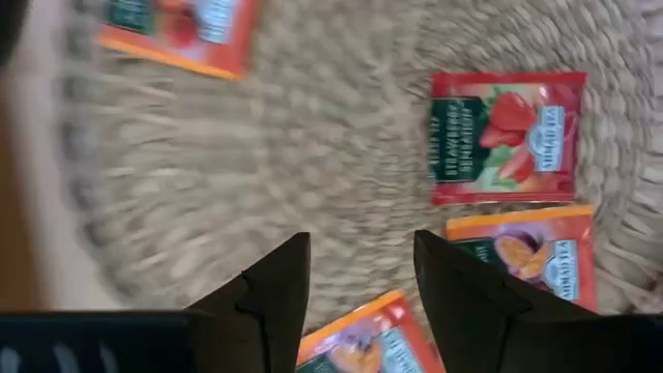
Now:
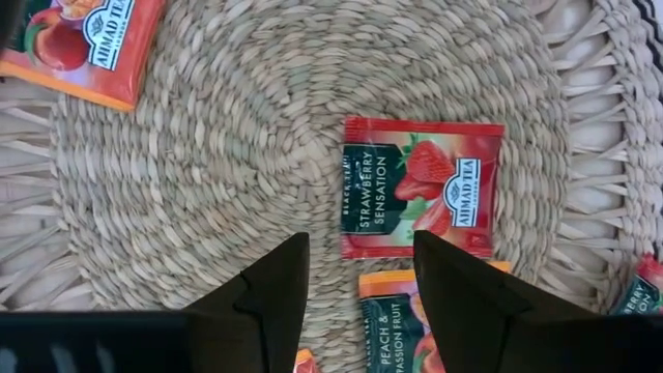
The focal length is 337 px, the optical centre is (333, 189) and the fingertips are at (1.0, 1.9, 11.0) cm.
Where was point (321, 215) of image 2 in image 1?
[410, 166]
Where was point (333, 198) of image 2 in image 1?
[420, 150]
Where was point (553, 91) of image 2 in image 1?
[638, 35]
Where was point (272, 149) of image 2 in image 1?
[362, 108]
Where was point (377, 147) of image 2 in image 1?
[462, 100]
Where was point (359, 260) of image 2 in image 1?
[446, 207]
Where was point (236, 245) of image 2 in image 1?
[333, 196]
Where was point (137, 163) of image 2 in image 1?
[243, 127]
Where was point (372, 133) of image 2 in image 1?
[457, 87]
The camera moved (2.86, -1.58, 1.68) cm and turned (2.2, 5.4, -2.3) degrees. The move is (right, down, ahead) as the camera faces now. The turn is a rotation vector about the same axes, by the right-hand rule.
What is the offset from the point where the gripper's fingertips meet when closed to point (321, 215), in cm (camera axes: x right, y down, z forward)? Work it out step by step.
Same point in image 1: (410, 166)
Lens distortion: small
With the camera's turn undone = (410, 166) rotated by (-2.2, -5.4, 2.3) degrees = (378, 182)
Shift in x = 378 - 321 = 57 px
Pixels from centre = 378 - 333 = 45 px
Depth = (focal length × move right - pixels from centre × move ahead) / shift = (337 × 2.86 - 45 × 1.68) / 57 = (963.82 - 75.6) / 57 = 888.22 / 57 = 15.6 cm
Right of the camera = (x - centre x) × depth / focal length = (321 - 333) × 15.6 / 337 = -0.6 cm
Down from the camera = (y - centre y) × depth / focal length = (215 - 189) × 15.6 / 337 = 1.2 cm
Offset = (right, down, depth) - fingertips = (-0.6, 1.2, 15.6) - (1.0, 1.9, 11.0) = (-1.6, -0.7, 4.6) cm
Between the fingers? no
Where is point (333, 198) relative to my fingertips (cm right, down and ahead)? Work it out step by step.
Same point in image 1: (420, 150)
Lens distortion: small
With the camera's turn undone = (420, 150) rotated by (-2.2, -5.4, 2.3) degrees = (388, 167)
Shift in x = 388 - 333 = 55 px
Pixels from centre = 388 - 333 = 55 px
Depth = (focal length × move right - pixels from centre × move ahead) / shift = (337 × 2.86 - 55 × 1.68) / 55 = (963.82 - 92.4) / 55 = 871.42 / 55 = 15.8 cm
Right of the camera = (x - centre x) × depth / focal length = (333 - 333) × 15.8 / 337 = 0.0 cm
Down from the camera = (y - centre y) × depth / focal length = (198 - 189) × 15.8 / 337 = 0.4 cm
Offset = (right, down, depth) - fingertips = (0.0, 0.4, 15.8) - (1.0, 1.9, 11.0) = (-1.0, -1.5, 4.8) cm
Between the fingers? no
